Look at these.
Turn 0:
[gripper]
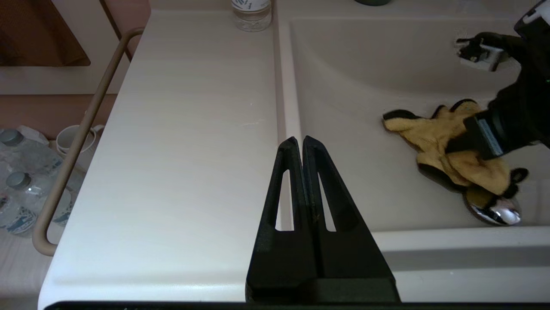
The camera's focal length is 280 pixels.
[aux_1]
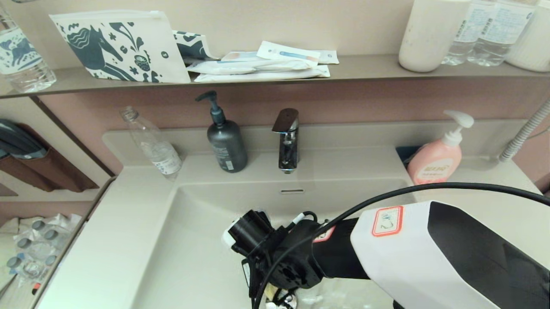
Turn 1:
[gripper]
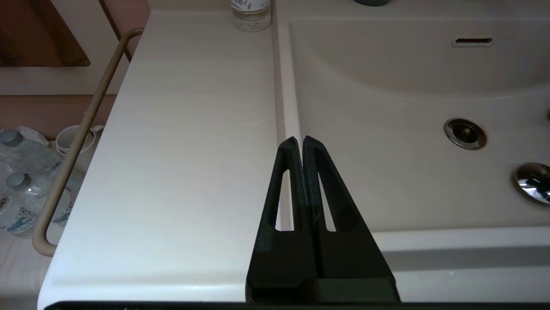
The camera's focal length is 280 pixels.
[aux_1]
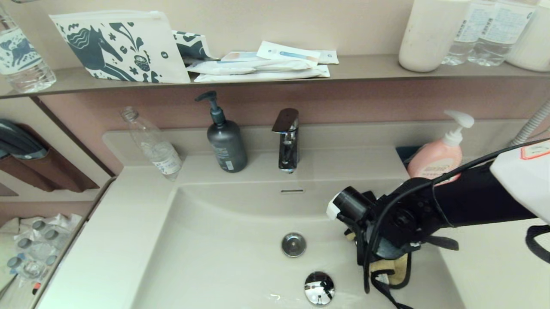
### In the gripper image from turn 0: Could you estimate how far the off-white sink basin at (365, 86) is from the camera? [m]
0.470 m.

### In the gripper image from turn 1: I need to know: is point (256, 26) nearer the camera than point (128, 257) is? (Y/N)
N.

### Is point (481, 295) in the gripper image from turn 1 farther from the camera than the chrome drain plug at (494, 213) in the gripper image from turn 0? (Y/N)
N.

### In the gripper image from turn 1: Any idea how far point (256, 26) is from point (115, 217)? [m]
0.359 m.

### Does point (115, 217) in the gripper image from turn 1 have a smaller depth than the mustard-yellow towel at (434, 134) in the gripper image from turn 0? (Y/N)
Y.

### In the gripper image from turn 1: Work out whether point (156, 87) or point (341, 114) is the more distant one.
Point (341, 114).

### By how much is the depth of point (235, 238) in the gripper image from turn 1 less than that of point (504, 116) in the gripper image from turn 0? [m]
0.039 m.

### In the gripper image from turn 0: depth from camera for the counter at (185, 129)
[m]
0.330 m.

